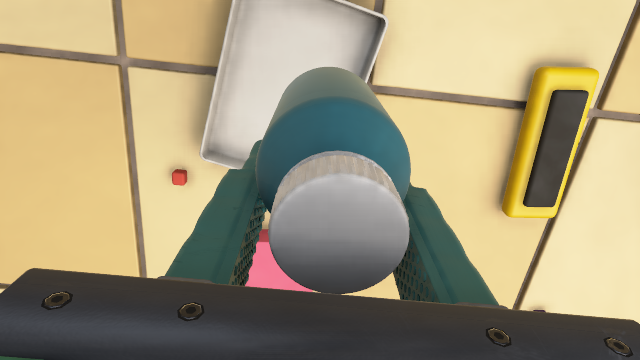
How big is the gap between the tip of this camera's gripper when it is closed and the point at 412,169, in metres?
0.248

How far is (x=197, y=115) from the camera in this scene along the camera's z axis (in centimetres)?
40.7

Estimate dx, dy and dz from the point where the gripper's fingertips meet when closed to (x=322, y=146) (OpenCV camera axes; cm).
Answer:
(-0.1, -0.3, -9.2)

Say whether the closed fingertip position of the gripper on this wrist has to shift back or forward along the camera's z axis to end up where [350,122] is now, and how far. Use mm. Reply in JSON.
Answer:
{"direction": "back", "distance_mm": 87}

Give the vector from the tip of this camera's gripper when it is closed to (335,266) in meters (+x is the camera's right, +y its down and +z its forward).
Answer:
(0.002, 0.031, -0.105)

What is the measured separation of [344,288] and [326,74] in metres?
0.106

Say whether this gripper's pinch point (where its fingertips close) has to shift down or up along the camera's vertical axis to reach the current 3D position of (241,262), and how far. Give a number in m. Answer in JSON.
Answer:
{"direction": "down", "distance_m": 0.032}

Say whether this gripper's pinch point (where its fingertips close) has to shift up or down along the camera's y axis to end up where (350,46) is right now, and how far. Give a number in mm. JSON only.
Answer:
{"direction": "up", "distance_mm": 125}

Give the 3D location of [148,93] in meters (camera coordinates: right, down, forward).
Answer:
(-0.180, -0.091, 0.397)

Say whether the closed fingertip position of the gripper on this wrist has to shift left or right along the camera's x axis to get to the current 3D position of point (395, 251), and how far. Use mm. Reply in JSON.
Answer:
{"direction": "right", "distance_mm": 18}

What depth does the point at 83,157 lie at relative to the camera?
425 millimetres

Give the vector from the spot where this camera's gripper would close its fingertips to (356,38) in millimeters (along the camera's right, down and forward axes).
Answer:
(34, -132, 164)

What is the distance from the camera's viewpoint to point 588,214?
459 millimetres

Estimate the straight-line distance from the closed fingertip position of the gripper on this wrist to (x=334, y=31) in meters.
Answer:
0.213

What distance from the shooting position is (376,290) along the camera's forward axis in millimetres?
504

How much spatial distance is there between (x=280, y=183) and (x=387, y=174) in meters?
0.032

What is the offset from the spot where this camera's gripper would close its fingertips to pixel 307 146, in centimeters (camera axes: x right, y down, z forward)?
(-0.6, -0.3, -9.0)

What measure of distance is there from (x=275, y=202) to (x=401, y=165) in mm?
50

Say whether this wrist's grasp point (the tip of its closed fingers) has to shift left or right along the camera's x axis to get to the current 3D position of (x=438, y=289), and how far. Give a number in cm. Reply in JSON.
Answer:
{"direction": "right", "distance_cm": 3.0}

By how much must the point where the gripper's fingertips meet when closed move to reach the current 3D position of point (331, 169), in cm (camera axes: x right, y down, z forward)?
(0.1, 0.5, -11.3)
